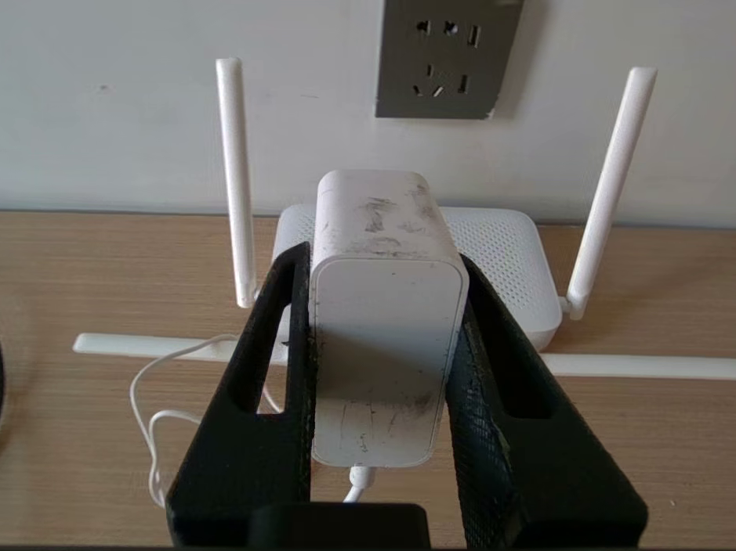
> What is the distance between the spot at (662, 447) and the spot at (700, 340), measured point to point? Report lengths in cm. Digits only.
10.0
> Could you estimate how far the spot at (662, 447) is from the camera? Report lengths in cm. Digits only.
32.6
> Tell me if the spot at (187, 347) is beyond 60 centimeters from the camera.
No
